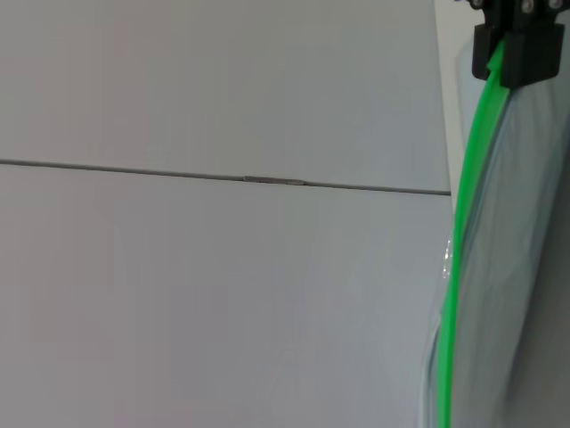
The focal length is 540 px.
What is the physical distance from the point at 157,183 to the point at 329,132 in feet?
0.446

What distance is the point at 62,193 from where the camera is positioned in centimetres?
39.6

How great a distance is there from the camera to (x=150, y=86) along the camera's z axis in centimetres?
42.2

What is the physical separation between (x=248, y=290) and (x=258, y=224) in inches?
1.93

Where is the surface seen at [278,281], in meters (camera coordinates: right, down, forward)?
(-0.001, 0.046, 0.384)

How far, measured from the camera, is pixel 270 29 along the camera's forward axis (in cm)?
44.1

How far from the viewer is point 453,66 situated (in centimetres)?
42.8

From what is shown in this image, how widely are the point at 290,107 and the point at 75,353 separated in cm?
23.5

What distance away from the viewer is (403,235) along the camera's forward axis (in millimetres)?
400

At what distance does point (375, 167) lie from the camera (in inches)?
16.27

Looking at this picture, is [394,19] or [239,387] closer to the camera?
[239,387]

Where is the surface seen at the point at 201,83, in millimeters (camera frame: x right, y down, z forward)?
(-60, -104, 425)

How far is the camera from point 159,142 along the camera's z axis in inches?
16.13

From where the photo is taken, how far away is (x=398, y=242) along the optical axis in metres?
0.398

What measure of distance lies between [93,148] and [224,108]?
102 mm

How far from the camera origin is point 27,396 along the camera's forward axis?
0.351m

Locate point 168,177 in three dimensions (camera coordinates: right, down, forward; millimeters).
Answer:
(-82, -29, 403)

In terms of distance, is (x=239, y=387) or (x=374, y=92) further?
(x=374, y=92)

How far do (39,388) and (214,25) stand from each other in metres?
0.296

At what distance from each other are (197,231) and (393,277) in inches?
5.71
